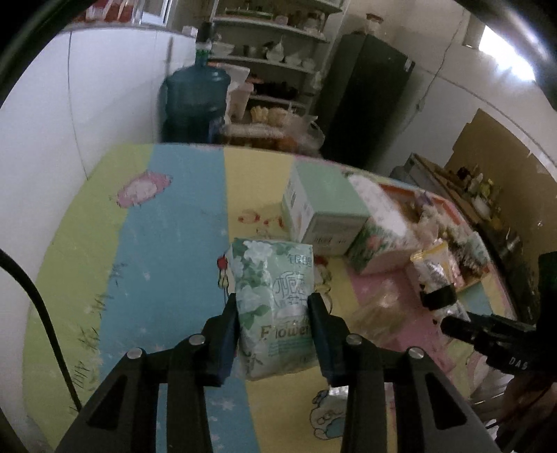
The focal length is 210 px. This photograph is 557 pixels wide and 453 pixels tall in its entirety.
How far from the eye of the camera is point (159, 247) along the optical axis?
7.84 inches

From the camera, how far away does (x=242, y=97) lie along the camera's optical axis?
3.383 ft

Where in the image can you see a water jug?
(196, 101)

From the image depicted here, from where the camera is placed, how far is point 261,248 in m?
0.114

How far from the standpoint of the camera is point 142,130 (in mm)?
491

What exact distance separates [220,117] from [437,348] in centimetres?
97.8

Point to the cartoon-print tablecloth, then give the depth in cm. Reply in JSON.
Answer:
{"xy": [167, 244], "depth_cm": 20.4}

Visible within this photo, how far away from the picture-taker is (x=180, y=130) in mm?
720

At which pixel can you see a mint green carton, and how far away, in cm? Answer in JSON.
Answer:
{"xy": [323, 206], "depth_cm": 19.3}

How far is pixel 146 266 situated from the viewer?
0.183m

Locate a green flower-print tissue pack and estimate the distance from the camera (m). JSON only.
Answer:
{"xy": [274, 296], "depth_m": 0.102}

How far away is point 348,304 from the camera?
0.210 metres

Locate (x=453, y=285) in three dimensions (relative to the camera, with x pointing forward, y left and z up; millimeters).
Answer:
(159, -179, -43)

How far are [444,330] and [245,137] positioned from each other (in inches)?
35.91

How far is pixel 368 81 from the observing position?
1.266 m

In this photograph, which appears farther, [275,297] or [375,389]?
[275,297]

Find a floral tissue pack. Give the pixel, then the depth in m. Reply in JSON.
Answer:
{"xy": [379, 237], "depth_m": 0.205}

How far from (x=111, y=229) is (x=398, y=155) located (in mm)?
2226

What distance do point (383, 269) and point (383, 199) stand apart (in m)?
0.089

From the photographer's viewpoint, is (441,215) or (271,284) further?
(441,215)

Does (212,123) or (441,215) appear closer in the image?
(441,215)

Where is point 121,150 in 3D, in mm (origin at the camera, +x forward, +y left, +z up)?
(294, 290, 175)
